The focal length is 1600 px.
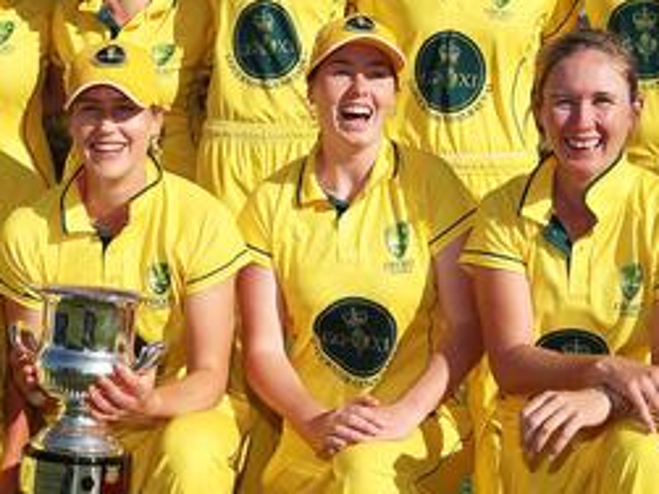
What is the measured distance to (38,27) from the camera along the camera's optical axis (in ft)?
19.1

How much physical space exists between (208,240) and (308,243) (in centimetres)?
34

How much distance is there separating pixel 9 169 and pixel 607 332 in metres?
1.91

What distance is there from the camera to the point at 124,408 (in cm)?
418

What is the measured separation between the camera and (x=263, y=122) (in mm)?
5622

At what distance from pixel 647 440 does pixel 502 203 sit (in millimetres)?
883

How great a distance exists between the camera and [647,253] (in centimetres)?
445

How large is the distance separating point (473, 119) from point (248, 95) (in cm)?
81

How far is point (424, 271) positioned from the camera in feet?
15.6

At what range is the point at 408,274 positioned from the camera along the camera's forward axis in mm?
4737

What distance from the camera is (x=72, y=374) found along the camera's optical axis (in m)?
4.14

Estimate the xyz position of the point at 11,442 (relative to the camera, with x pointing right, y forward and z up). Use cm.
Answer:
(-93, 464, -57)

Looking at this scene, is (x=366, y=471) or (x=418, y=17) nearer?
(x=366, y=471)

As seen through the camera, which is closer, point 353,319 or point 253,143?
point 353,319

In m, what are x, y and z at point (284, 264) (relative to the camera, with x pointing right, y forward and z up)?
(-0.13, 4.76, -0.05)

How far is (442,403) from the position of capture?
4620 mm

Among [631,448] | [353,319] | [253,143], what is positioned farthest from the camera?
[253,143]

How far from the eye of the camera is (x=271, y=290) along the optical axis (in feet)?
15.3

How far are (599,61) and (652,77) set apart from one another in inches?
38.7

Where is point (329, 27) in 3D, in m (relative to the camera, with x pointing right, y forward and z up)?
(0.00, 4.70, 0.64)

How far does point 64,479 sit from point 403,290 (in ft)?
4.02

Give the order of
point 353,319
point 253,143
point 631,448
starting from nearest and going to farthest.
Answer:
point 631,448
point 353,319
point 253,143
